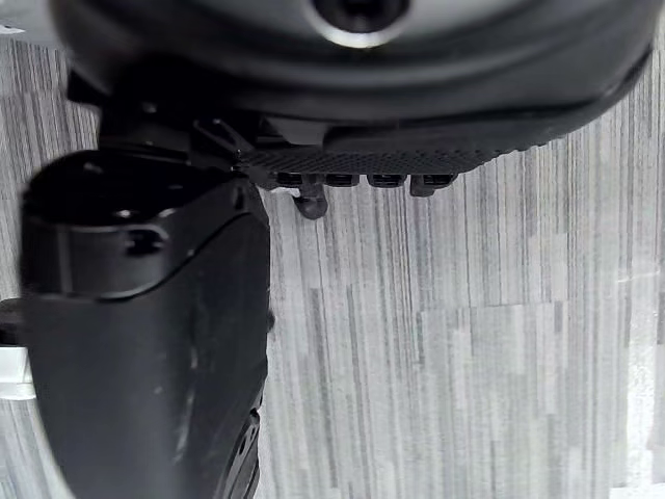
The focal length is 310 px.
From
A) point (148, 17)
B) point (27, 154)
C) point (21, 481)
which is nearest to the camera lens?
point (148, 17)

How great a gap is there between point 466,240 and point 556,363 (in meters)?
0.309

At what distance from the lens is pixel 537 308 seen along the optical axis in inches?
24.26

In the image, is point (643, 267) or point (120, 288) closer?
point (120, 288)

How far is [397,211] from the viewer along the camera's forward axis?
1.982ft

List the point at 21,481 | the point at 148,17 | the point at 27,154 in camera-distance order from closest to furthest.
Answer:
the point at 148,17 < the point at 27,154 < the point at 21,481

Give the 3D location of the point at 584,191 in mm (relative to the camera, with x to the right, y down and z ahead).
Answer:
(460, -118, 587)

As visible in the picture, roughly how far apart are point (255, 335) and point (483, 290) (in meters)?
0.629

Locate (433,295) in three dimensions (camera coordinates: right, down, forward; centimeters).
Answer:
(18.8, 8.1, 61.9)

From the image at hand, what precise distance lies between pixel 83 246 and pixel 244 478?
59 mm

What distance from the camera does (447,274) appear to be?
614 mm

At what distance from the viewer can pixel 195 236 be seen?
46 mm

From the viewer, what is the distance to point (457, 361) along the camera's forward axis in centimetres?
63.2

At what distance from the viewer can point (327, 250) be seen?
24.27 inches

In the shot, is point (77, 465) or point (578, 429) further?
point (578, 429)

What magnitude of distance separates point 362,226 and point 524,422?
1.707 ft

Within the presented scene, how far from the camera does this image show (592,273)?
0.605 m

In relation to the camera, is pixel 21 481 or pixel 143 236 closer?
pixel 143 236

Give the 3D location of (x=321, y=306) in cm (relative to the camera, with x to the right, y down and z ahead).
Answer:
(-3.4, 10.3, 62.8)

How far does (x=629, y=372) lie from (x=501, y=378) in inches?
10.10

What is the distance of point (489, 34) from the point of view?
40mm

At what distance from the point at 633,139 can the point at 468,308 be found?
0.432 m

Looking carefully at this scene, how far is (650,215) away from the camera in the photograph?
587 millimetres
